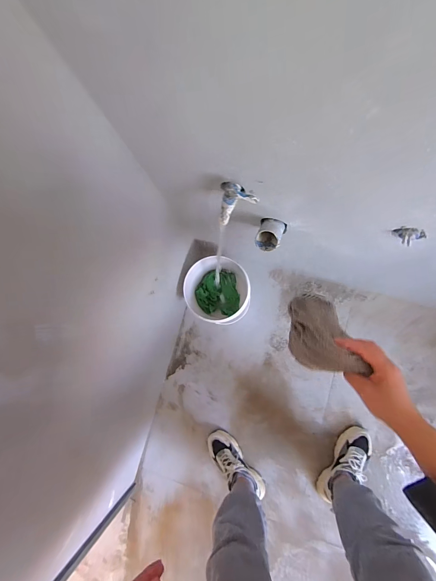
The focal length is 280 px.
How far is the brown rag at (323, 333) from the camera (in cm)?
47.7
